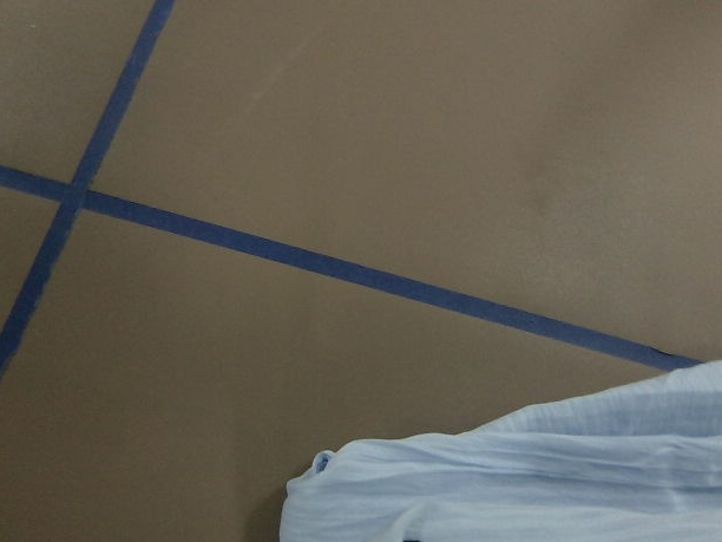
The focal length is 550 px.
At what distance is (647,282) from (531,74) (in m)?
0.136

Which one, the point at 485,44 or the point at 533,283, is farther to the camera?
the point at 485,44

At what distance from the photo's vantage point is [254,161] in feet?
0.928

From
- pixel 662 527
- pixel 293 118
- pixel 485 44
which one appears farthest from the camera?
pixel 485 44

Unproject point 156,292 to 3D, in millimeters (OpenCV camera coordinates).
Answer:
(-95, 10, 255)

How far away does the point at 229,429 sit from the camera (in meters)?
0.241

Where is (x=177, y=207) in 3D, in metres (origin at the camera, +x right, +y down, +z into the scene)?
(-0.090, -0.031, 0.269)

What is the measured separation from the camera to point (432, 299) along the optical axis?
10.73 inches

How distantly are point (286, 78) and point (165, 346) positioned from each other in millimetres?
156

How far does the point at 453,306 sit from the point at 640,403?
3.82 inches

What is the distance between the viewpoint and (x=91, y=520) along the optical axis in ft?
0.732

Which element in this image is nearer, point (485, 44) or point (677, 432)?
point (677, 432)

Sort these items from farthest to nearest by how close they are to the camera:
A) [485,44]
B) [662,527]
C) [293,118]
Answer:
[485,44] → [293,118] → [662,527]

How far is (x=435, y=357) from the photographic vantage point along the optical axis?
264 millimetres

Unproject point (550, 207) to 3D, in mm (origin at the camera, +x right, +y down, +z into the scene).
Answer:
(102, -34, 298)

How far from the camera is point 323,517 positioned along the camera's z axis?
0.753ft

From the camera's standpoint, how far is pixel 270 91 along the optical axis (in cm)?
29.7

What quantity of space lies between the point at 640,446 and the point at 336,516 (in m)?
0.141

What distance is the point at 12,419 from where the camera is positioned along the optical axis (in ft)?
0.758

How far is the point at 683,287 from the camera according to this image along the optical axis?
0.968ft

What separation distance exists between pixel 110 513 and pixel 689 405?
263 mm

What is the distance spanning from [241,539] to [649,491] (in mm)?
183

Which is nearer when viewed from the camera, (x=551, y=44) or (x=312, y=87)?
(x=312, y=87)
